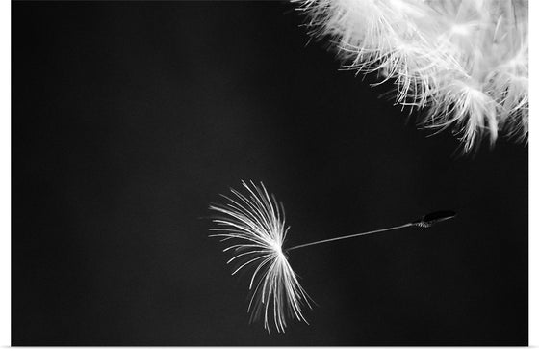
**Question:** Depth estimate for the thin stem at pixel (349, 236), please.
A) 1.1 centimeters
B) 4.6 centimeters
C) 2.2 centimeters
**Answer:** B

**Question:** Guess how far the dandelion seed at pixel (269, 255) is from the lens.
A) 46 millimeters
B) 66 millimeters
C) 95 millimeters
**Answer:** A

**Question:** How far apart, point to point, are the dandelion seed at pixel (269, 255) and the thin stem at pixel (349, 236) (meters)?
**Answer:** 0.006 meters

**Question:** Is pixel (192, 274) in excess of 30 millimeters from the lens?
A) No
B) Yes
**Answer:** B

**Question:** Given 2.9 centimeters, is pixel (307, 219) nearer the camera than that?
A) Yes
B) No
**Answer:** B

